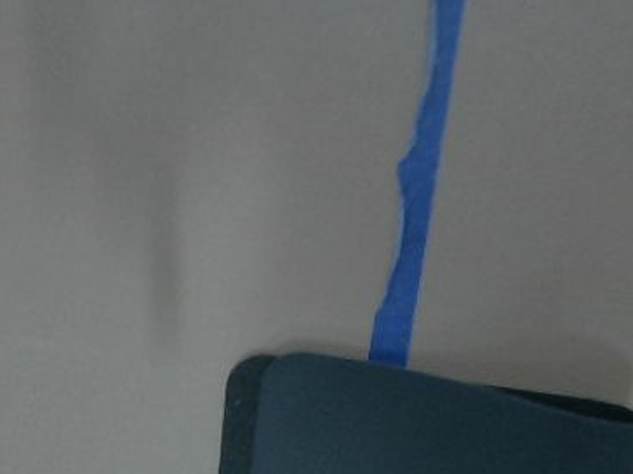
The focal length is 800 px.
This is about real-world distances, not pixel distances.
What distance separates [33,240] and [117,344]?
1.41 inches

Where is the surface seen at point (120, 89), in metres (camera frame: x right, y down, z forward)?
(-0.050, -0.038, 0.206)

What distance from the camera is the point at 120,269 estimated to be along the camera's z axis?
213mm

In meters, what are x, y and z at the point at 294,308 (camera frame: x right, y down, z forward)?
(-0.006, 0.019, 0.210)

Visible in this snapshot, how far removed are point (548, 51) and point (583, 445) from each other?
0.095 metres

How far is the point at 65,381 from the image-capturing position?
21.9 cm

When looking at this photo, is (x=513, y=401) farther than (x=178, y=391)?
No

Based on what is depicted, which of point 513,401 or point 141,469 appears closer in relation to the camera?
point 513,401

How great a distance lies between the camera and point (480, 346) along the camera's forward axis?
0.676 ft

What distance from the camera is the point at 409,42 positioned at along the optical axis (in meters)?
0.198

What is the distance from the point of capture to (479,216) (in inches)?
7.94

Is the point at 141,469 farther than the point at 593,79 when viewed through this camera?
Yes

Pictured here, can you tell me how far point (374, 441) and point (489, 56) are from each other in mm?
100

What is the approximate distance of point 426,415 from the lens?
0.201 meters

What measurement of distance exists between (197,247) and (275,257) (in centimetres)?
2.1

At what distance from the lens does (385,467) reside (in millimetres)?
204

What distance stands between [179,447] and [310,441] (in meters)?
0.038

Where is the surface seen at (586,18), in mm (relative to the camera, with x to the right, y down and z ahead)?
(64, -52, 193)

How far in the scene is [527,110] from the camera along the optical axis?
197mm

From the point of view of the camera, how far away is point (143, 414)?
218 mm

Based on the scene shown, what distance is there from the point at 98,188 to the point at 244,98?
0.046 m
